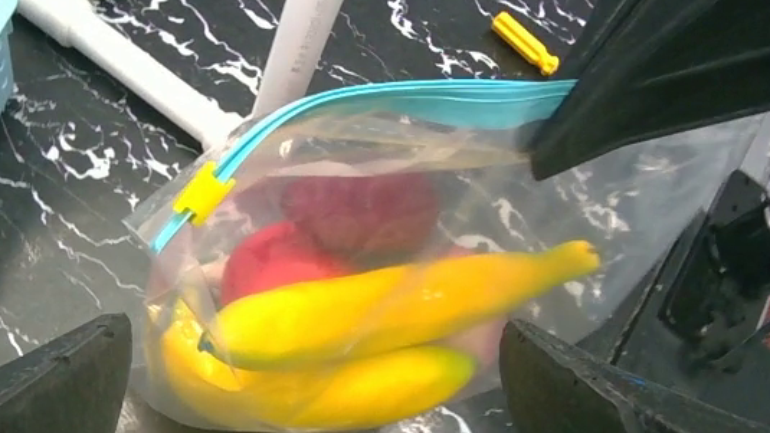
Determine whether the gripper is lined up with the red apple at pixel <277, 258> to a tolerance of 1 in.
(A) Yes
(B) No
(B)

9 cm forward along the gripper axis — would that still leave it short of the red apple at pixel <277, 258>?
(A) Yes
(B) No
(B)

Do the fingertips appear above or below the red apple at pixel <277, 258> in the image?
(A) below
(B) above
(A)

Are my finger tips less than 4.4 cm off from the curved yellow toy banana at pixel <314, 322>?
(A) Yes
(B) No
(B)

